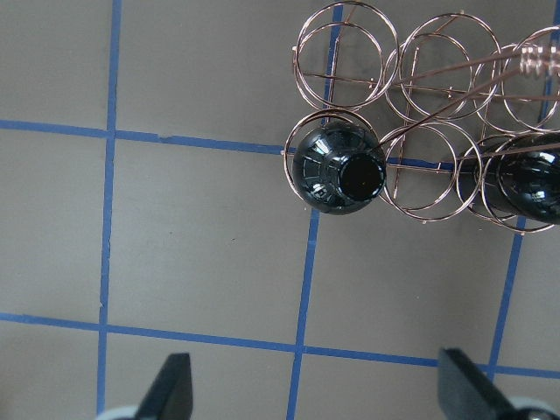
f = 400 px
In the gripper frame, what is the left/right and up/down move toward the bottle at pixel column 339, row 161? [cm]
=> Right: 1.9 centimetres / up: 7.9 centimetres.
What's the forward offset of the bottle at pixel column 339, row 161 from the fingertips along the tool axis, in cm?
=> 7.1 centimetres.
